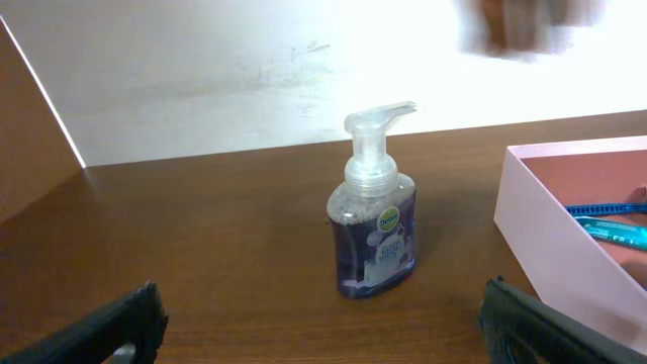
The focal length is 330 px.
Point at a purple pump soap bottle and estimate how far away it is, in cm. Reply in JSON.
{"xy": [374, 218], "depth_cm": 25.7}
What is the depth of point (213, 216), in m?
0.460
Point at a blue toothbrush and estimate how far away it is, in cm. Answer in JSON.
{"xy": [606, 210], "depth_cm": 34.0}
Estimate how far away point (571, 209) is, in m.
0.348
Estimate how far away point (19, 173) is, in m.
0.564
